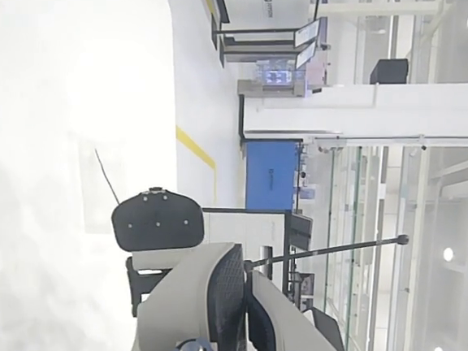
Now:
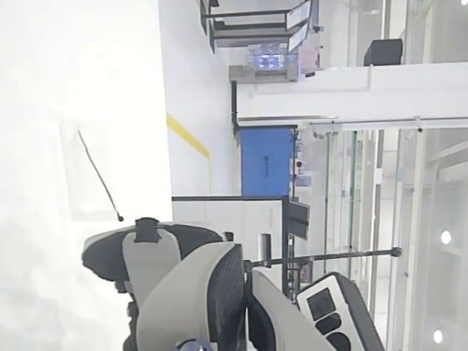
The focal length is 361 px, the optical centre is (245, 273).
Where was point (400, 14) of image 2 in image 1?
[406, 35]
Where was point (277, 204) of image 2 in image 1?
[280, 217]
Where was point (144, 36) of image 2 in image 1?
[157, 57]
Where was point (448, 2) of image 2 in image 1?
[454, 25]
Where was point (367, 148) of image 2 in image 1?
[371, 163]
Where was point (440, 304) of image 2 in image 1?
[441, 321]
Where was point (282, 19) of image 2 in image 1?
[291, 36]
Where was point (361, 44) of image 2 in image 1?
[368, 62]
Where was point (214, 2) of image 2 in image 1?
[225, 19]
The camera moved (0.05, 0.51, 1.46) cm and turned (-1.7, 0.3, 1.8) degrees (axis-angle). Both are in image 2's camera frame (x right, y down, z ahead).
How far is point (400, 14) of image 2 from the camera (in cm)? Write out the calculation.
In image 1: (406, 35)
Lens distortion: small
Without the rotation = (406, 35) rotated by (1.7, -0.3, -1.8) degrees = (399, 15)
Shift in x = 399 - 400 = -1 px, too small to triangulate
Estimated depth ≈ 419.5 cm
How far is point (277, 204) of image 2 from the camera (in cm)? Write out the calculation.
In image 1: (280, 217)
Lens distortion: small
Without the rotation = (280, 217) rotated by (1.7, -0.3, -1.8) degrees = (276, 205)
Shift in x = 276 - 277 = -1 px, too small to triangulate
Estimated depth ≈ 112.3 cm
